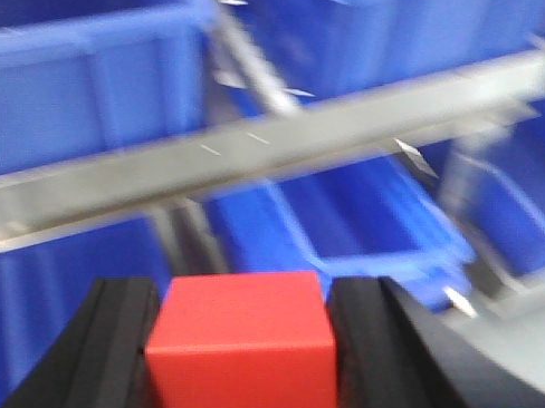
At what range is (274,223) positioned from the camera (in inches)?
34.22

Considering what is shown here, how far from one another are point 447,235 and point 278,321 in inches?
35.72

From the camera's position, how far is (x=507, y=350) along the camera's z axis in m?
1.47

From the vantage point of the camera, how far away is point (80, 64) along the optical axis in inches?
19.52

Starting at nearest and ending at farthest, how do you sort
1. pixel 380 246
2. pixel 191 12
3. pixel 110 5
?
pixel 191 12 < pixel 110 5 < pixel 380 246

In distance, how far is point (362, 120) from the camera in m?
0.72

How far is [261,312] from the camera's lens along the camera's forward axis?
10.8 centimetres

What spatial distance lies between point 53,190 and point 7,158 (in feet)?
0.19

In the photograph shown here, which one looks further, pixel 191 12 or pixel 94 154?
pixel 94 154

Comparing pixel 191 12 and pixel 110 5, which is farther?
pixel 110 5

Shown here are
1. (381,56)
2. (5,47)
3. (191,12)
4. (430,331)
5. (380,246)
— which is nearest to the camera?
(430,331)

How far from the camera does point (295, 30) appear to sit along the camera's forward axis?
0.70m

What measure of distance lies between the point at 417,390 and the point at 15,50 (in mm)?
467

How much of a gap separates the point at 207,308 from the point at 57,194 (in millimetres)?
521

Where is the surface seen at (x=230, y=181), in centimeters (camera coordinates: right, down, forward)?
(-5.2, -2.9, 68.8)

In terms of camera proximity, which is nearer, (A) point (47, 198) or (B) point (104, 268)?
(A) point (47, 198)

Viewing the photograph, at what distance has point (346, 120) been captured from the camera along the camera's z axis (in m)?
0.71

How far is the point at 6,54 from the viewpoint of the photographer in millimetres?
453

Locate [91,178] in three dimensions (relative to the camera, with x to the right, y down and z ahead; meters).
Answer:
(-0.197, -0.027, 0.589)

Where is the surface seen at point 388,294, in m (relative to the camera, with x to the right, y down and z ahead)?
(0.022, 0.017, 0.109)

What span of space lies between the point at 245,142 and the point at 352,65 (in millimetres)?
159

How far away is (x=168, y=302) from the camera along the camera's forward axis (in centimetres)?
11.4
